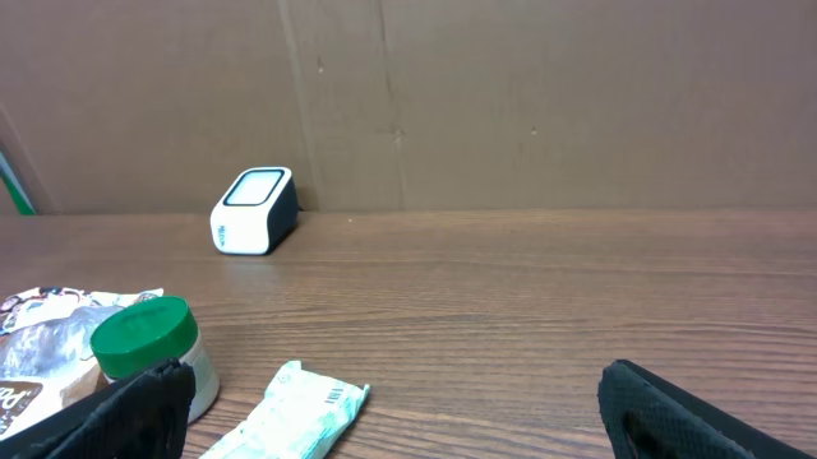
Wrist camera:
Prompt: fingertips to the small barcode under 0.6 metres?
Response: Yes

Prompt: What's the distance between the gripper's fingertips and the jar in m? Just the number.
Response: 0.274

